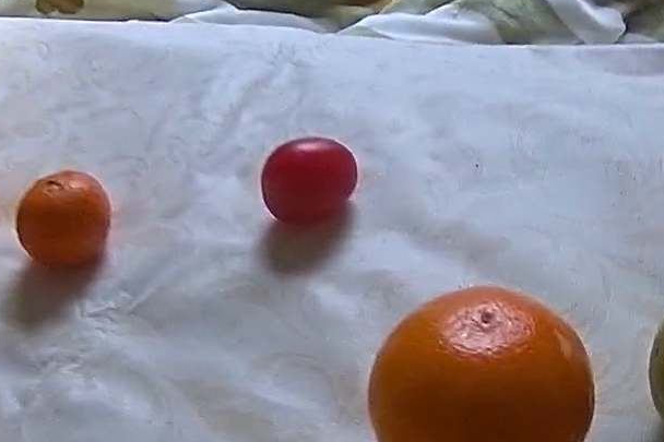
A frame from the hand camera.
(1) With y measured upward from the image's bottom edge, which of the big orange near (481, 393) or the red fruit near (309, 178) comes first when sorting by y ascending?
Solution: The big orange.
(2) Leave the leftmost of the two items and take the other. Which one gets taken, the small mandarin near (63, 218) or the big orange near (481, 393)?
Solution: The big orange.
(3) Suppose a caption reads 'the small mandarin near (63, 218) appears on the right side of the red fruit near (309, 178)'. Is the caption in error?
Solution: Yes.
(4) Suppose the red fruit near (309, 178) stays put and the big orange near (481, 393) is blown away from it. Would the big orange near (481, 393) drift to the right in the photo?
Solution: Yes.
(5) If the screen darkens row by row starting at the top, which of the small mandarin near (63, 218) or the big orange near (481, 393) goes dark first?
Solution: The small mandarin.
